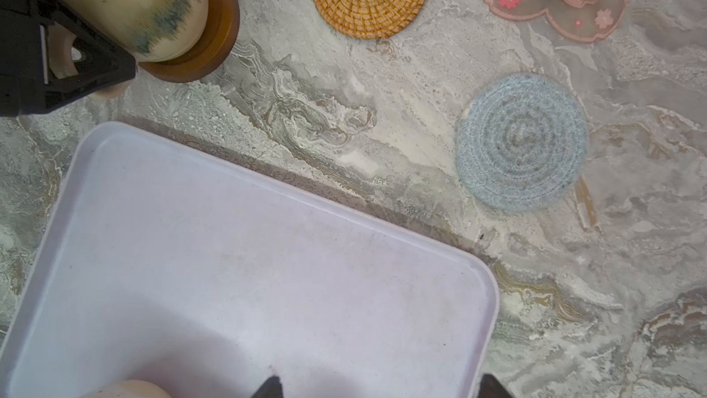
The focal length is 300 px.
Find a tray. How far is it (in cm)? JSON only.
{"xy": [208, 281], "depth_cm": 26.1}
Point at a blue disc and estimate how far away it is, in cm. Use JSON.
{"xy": [522, 134], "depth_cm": 24.7}
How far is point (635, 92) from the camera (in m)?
0.249
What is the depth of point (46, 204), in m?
0.279
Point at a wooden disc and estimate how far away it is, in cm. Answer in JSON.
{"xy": [184, 69], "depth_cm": 26.7}
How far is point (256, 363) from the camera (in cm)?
25.3
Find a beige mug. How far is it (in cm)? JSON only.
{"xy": [142, 0], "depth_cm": 19.9}
